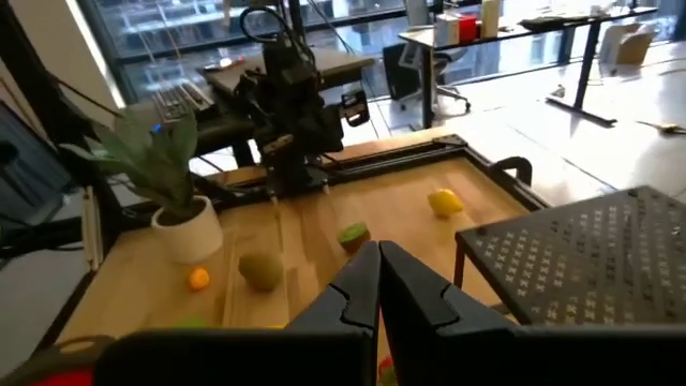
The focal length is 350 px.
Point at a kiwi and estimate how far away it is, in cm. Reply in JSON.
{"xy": [259, 267], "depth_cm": 48.2}
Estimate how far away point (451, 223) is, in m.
0.57
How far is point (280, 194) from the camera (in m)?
0.70
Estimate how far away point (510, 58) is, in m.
3.74
